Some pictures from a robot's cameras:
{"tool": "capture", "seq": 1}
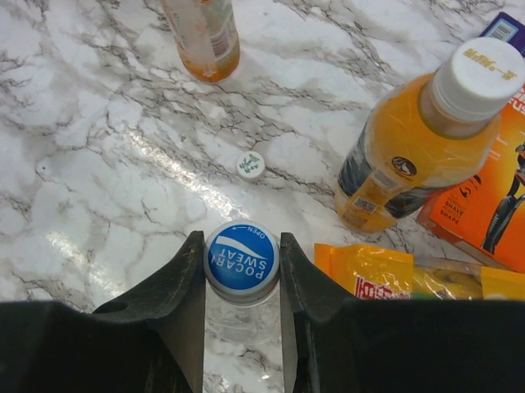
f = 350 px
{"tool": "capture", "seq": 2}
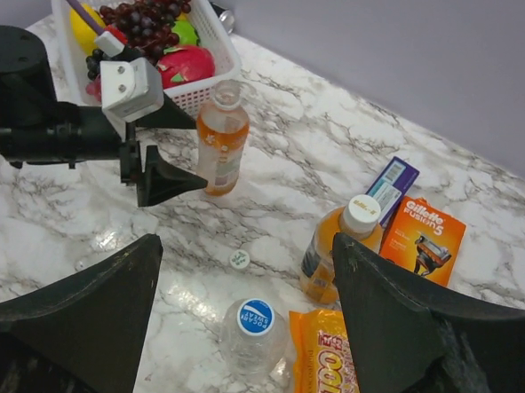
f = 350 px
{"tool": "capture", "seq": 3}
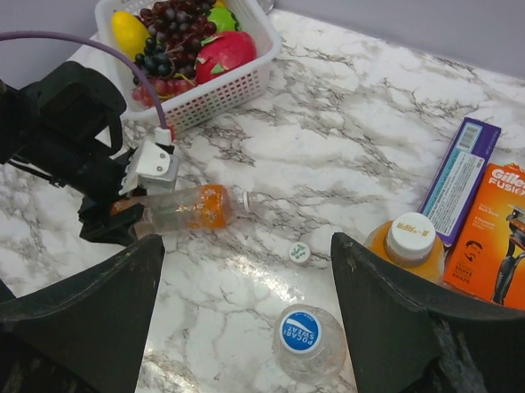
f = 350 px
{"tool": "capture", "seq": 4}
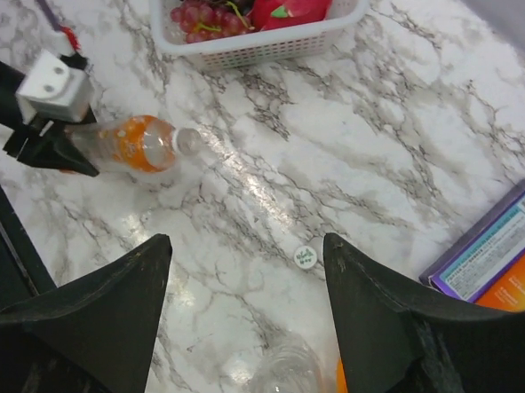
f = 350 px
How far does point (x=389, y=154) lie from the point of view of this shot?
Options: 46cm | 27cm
46cm
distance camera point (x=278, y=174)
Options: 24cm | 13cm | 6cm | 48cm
48cm
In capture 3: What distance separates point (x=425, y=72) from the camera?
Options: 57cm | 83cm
57cm
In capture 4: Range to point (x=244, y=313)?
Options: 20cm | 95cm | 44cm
44cm
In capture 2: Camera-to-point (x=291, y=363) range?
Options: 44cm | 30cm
44cm
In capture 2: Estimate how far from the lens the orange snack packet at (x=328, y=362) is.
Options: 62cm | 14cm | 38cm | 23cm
38cm
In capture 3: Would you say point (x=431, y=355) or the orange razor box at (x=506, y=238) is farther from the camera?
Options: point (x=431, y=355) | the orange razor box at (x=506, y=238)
the orange razor box at (x=506, y=238)
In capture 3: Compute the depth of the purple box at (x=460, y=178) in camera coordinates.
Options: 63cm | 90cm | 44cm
44cm
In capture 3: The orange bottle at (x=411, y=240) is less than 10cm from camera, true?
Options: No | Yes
No
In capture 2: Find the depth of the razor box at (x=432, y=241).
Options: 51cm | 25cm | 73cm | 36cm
51cm
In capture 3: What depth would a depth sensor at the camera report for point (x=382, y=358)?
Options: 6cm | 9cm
9cm
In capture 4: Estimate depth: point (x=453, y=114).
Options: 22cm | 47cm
47cm
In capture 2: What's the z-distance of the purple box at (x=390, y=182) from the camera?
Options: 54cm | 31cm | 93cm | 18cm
54cm
